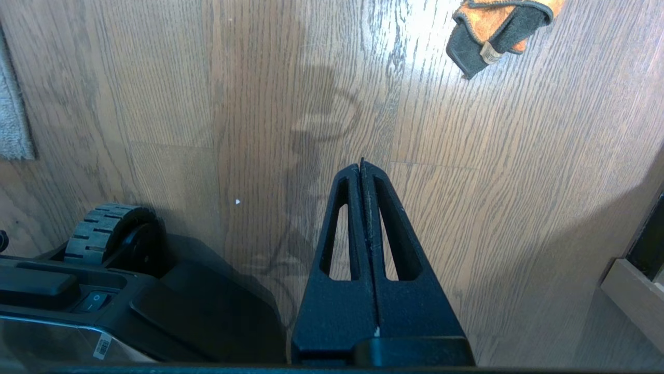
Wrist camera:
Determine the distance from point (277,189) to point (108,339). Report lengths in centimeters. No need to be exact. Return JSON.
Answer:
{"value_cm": 26}
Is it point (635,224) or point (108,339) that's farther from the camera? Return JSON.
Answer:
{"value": "point (635,224)"}
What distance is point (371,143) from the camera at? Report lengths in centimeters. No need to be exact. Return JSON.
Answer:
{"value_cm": 45}
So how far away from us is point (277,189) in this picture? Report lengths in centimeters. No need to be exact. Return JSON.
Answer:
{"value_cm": 49}
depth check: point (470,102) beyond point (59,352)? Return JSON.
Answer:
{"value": true}
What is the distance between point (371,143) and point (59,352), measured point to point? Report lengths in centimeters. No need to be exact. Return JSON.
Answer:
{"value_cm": 40}
